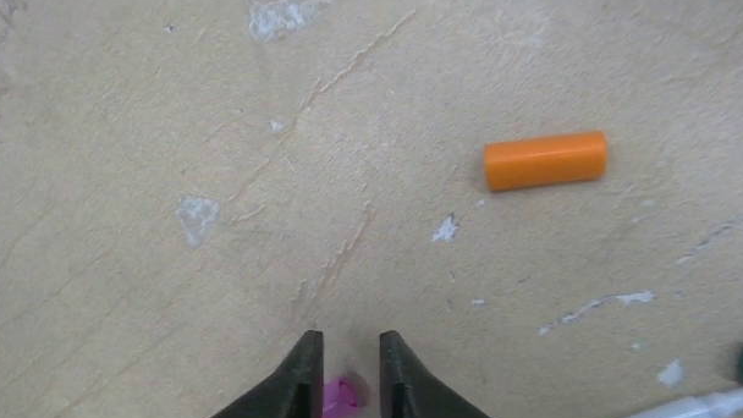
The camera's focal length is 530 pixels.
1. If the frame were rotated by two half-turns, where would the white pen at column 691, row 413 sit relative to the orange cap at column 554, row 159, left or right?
right
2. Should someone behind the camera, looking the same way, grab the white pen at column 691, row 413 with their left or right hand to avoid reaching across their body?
right
